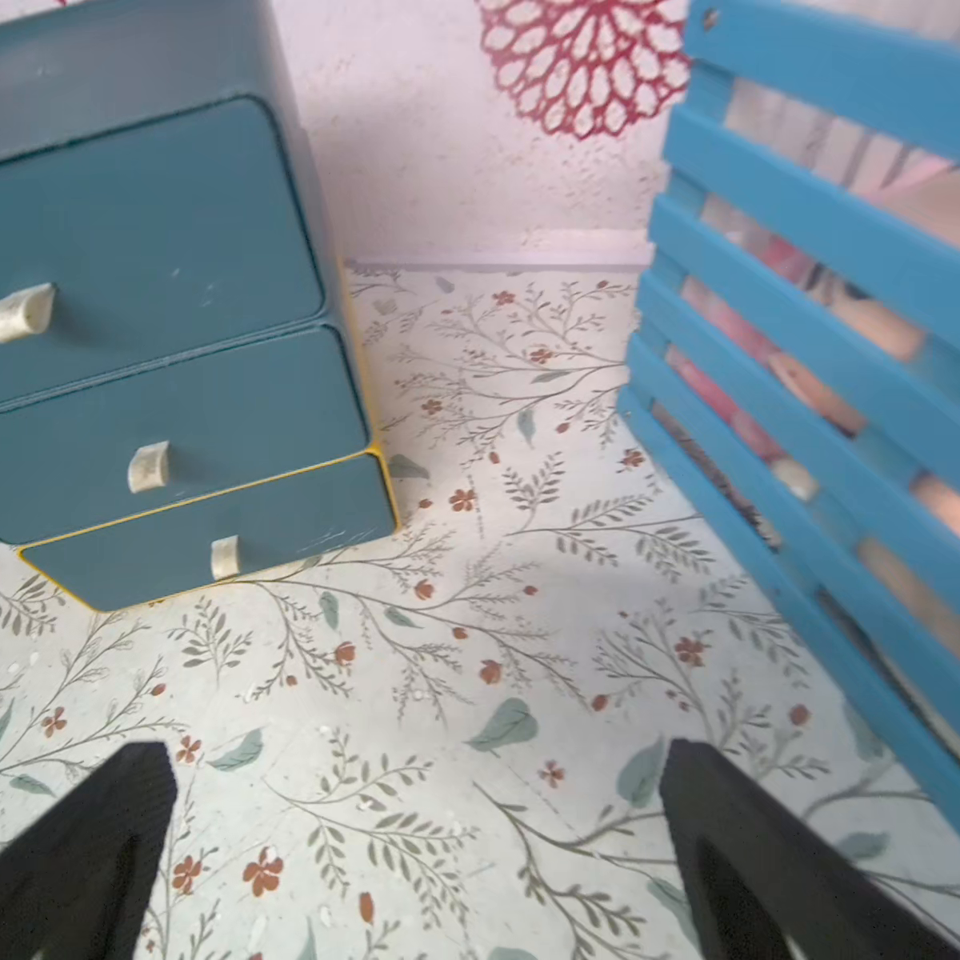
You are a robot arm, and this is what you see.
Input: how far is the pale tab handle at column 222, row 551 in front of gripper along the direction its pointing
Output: 17.3 cm
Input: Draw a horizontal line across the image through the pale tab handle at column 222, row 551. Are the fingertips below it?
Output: yes
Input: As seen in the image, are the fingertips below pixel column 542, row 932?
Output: no
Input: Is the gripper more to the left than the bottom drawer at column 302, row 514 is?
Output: no
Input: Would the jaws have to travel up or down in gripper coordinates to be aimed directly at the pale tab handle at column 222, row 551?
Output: down
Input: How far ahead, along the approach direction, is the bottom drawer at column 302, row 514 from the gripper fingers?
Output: 18.8 cm
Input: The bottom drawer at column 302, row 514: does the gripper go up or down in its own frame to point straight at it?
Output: down
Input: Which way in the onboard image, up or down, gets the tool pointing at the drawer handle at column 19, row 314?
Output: up
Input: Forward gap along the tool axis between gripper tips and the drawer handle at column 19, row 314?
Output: 10.5 cm
